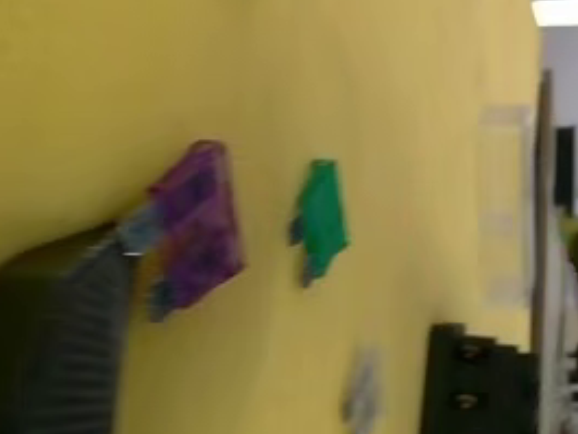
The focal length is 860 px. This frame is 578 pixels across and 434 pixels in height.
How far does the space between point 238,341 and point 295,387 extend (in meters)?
0.028

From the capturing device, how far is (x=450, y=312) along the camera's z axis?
0.310 metres

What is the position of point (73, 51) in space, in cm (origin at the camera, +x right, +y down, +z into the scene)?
(-2.2, -1.7, 8.5)

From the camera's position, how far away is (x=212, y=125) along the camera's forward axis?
0.116 meters

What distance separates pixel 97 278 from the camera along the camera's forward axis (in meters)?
0.079

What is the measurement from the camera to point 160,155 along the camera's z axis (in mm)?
103

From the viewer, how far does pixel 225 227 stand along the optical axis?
0.109 meters

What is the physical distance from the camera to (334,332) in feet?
0.561

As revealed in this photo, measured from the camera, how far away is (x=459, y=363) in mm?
261

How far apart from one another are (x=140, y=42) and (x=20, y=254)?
32mm

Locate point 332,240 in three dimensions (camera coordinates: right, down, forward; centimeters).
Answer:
(0.7, 0.4, 15.4)

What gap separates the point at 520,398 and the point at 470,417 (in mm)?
17

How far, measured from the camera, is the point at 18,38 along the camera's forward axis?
0.249 ft

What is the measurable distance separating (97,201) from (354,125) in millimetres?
99

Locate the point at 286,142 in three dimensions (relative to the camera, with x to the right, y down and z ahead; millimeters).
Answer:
(-1, -13, 144)

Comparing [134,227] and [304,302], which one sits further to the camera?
[304,302]

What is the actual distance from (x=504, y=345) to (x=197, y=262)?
0.596 ft

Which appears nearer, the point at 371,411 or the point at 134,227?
the point at 134,227

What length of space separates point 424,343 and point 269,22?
0.480ft

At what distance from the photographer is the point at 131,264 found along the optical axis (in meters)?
0.092
